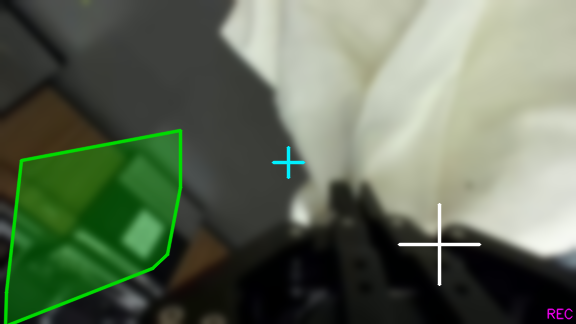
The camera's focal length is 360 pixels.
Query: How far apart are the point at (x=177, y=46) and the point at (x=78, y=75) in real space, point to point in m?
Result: About 0.80 m
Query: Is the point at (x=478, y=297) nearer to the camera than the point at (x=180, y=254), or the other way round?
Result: The point at (x=478, y=297)
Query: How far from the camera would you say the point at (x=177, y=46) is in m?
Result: About 2.02 m
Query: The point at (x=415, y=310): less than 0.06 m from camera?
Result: No
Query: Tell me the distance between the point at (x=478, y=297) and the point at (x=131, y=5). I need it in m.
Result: About 2.20 m
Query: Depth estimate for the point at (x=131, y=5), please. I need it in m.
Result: About 1.91 m
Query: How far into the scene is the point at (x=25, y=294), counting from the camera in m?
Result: About 2.50 m
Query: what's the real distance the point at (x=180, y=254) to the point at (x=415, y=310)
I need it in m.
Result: About 2.94 m
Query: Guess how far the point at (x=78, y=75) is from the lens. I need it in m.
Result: About 2.33 m
